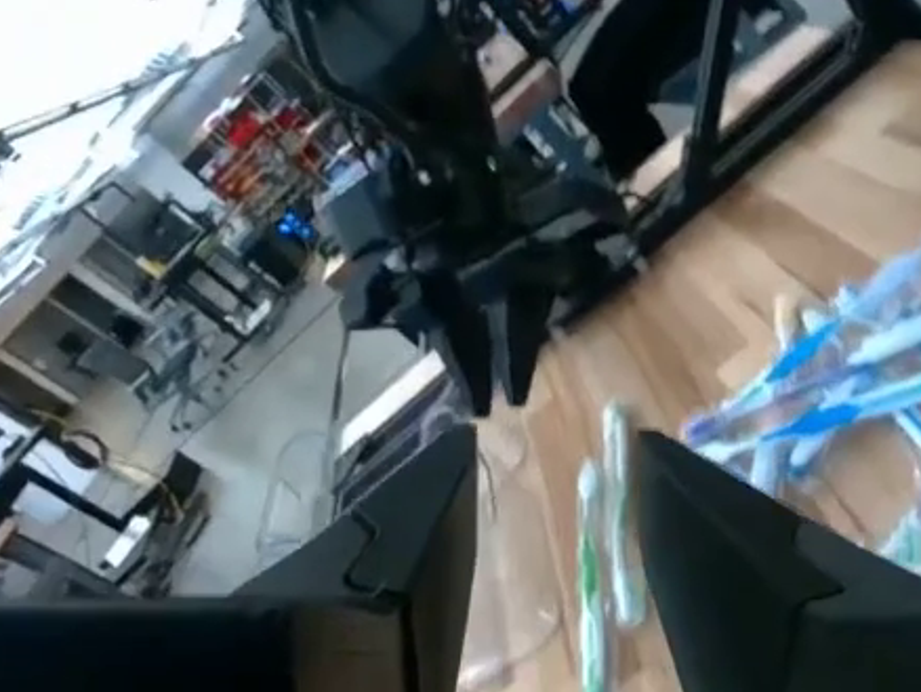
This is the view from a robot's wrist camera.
Q1. Still short of the toothbrush at pixel [625, 583] after the jaws advance 4 inches straight ahead? Yes or no?
A1. Yes

Q2. How big is the sideways gap from the hand to the toothbrush at pixel [625, 583], and which way?
A2. Right: 2.5 inches

Q3. My hand camera: how far up or down to the toothbrush at pixel [625, 583] from my aim?
A3. Down: 9.0 inches

